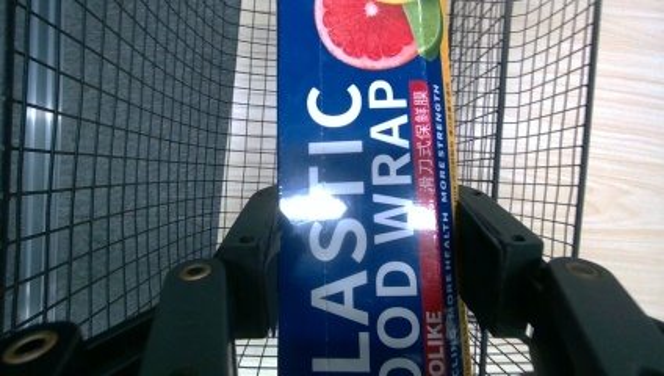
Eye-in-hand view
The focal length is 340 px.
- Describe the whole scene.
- A black gripper holds a blue box of plastic food wrap, with citrus fruit pictured on it, between its two jaws. Black wire mesh, like that of a basket, surrounds it. A light wood-grain surface is visible on the right and a dark grey surface on the left.
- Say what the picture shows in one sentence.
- A black gripper is holding a blue box of plastic food wrap, with black wire mesh around it.
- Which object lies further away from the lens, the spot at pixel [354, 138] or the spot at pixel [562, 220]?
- The spot at pixel [562, 220].
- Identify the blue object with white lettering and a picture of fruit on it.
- A box of plastic food wrap
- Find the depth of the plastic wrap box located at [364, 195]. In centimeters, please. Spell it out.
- Nine centimetres.
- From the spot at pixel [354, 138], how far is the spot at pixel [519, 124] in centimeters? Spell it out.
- Thirty-one centimetres.
